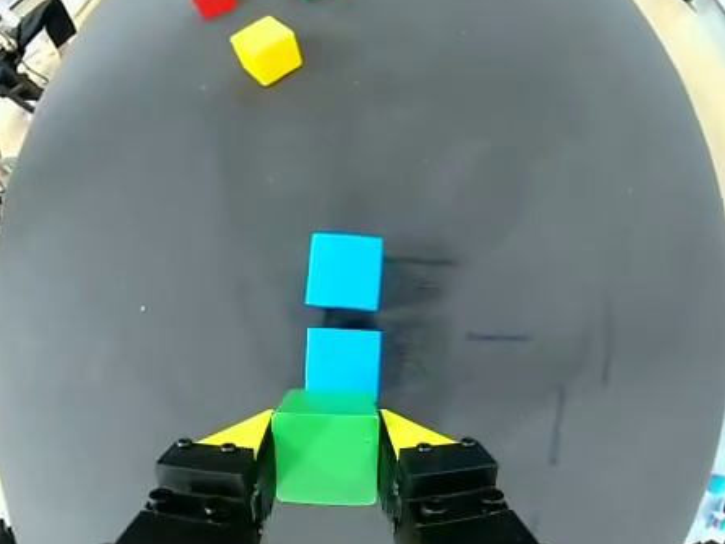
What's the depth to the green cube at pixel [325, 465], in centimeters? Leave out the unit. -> 8.5
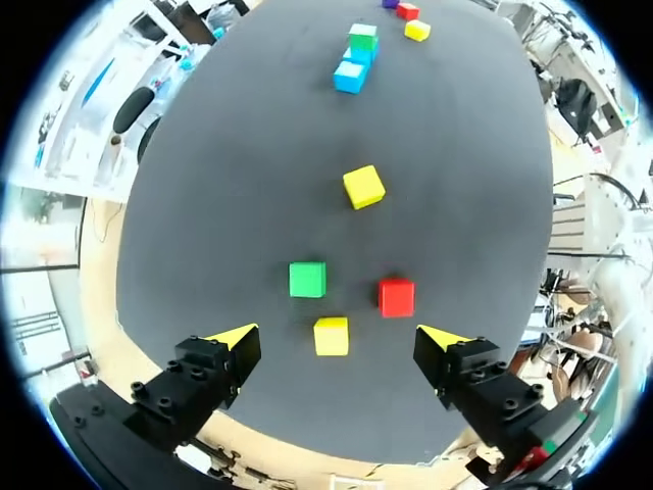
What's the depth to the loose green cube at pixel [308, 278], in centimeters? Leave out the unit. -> 19.1
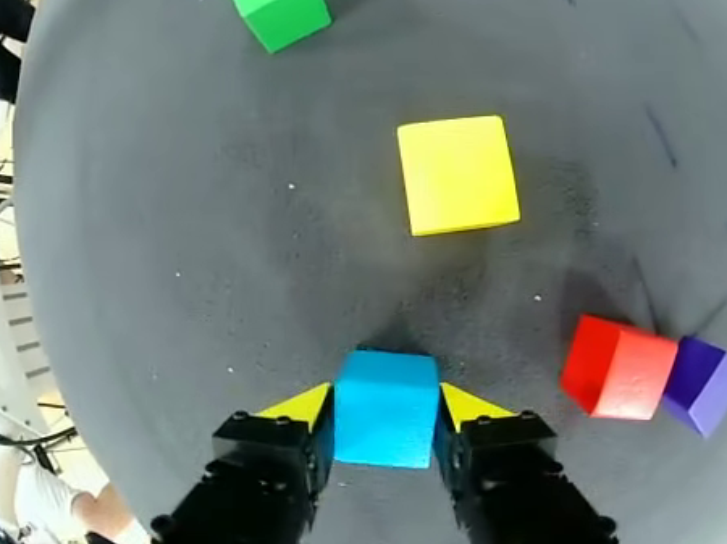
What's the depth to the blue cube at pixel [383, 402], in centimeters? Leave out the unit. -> 9.0
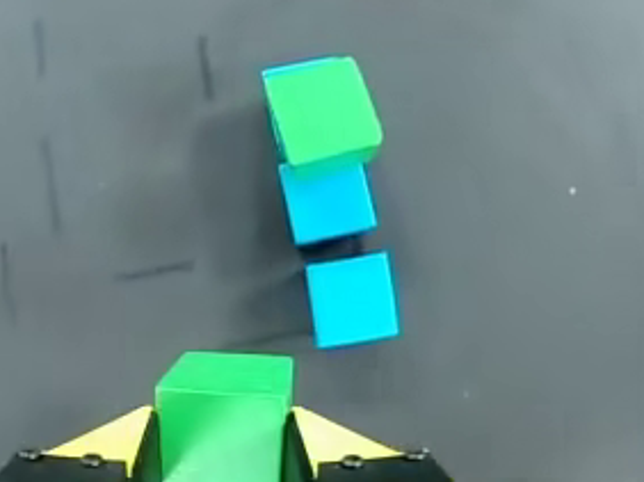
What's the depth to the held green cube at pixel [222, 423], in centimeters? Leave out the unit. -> 10.2
